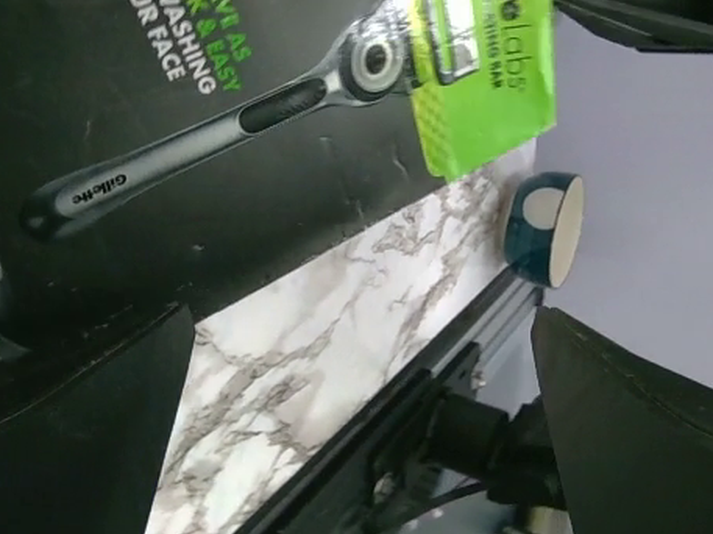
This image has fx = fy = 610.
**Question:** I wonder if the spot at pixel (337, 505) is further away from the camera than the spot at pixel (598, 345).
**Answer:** Yes.

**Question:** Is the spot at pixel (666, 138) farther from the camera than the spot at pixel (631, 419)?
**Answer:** Yes.

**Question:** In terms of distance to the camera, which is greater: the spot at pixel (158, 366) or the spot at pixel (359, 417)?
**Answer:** The spot at pixel (359, 417).

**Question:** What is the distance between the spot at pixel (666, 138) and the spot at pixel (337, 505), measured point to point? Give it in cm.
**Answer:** 49.0 cm.

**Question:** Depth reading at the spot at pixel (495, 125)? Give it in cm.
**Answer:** 17.7 cm.

